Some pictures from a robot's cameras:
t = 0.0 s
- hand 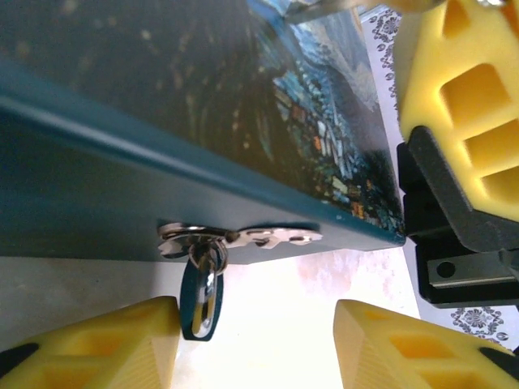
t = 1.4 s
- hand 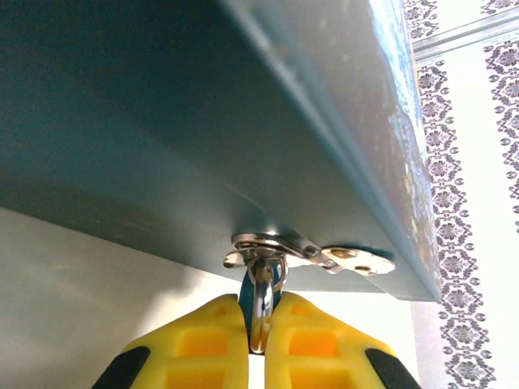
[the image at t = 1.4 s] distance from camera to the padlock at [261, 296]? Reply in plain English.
The distance from the camera to the padlock at [261, 296] is 7.5 cm.
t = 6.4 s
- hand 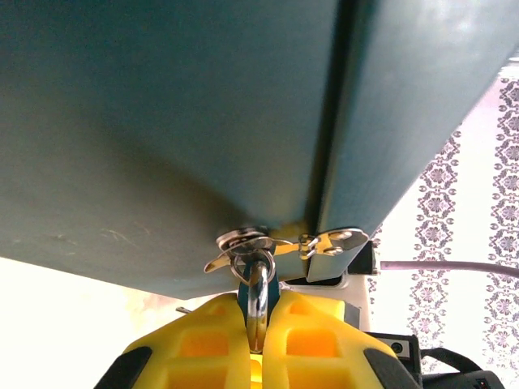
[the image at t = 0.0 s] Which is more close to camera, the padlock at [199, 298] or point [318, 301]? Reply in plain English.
Looking at the padlock at [199, 298] and point [318, 301], the camera sits closer to the padlock at [199, 298].
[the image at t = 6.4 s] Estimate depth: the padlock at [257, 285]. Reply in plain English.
The padlock at [257, 285] appears at a camera distance of 7.8 cm.
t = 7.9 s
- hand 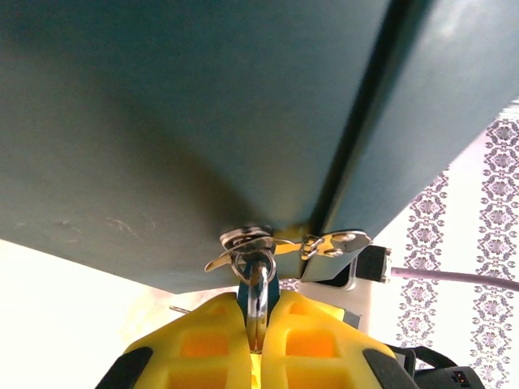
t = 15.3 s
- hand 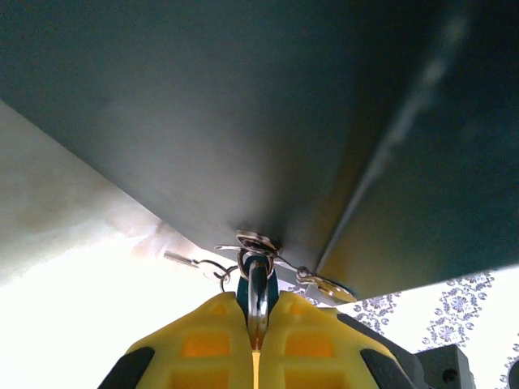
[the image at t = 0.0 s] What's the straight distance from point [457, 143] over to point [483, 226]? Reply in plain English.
The Euclidean distance from point [457, 143] to point [483, 226] measures 2.4 cm.
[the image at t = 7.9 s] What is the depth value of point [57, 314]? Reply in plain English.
Seen from the camera, point [57, 314] lies at a depth of 13.1 cm.
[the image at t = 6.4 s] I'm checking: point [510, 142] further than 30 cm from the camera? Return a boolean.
true
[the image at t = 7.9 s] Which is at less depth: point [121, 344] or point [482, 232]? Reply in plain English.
Comparing how far point [121, 344] and point [482, 232] are from the camera, the nearer is point [121, 344].
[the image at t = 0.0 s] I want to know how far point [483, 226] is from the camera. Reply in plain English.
The depth of point [483, 226] is 7.7 cm.
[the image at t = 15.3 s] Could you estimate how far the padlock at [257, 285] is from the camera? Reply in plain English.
Along the camera's viewing axis, the padlock at [257, 285] is 8.2 cm out.
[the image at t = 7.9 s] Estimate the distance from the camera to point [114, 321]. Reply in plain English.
The distance between the lens and point [114, 321] is 17.3 cm.
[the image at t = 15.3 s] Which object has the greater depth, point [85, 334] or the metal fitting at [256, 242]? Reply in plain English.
Ranking point [85, 334] and the metal fitting at [256, 242] by depth, the farther comes out as point [85, 334].
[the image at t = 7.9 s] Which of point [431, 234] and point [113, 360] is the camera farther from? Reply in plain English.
Looking at point [431, 234] and point [113, 360], the one further back is point [431, 234].
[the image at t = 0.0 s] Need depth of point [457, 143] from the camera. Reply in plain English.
The distance from the camera to point [457, 143] is 6.9 cm.
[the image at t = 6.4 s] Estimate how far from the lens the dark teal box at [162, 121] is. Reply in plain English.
As far as I can tell, the dark teal box at [162, 121] is 4.8 cm from the camera.
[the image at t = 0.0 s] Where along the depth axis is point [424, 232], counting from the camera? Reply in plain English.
Point [424, 232] is at a depth of 11.7 cm.
